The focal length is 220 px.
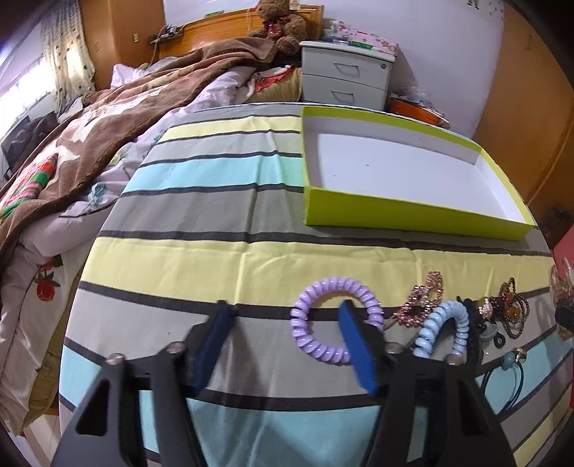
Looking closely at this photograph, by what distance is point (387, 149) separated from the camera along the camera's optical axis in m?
0.217

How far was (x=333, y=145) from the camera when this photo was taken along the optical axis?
0.215m

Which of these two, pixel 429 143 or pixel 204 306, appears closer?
pixel 204 306

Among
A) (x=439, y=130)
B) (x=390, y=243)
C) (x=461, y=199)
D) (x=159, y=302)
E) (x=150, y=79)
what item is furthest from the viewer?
(x=150, y=79)

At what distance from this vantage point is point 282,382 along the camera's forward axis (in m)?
0.100

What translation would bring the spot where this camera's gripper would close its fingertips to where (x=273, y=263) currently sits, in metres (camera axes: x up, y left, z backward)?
(0.024, 0.006, -0.009)

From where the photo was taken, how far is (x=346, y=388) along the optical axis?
9.7 cm

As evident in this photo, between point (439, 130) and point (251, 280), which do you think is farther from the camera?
point (439, 130)

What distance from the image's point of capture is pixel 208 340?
3.07 inches

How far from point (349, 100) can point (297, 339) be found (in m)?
1.022

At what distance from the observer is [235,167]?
0.196 meters

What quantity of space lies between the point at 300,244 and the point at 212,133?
19.9 centimetres

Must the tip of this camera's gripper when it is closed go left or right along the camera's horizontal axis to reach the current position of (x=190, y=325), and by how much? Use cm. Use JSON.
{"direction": "left", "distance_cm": 5.5}

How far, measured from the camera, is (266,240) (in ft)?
0.490

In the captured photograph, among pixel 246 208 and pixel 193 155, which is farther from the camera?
pixel 193 155

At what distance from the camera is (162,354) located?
6.5 centimetres

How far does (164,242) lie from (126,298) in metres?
0.052

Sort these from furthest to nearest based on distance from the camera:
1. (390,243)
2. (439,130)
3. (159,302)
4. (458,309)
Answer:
(439,130) → (390,243) → (159,302) → (458,309)

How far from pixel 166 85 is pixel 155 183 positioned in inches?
35.04

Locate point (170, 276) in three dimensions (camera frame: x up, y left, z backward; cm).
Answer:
(-2.0, 7.6, -13.4)

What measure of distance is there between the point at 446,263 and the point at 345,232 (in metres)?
0.088

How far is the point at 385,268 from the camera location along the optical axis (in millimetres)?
137

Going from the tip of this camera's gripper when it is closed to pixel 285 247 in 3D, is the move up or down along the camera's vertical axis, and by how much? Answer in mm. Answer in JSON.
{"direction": "up", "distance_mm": 35}

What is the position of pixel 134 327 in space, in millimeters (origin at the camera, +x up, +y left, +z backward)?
(-52, 98, -113)

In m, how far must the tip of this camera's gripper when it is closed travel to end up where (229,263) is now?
0.044

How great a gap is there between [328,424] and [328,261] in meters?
0.099

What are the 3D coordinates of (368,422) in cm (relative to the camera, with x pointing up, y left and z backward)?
(-9.4, -4.6, -8.5)
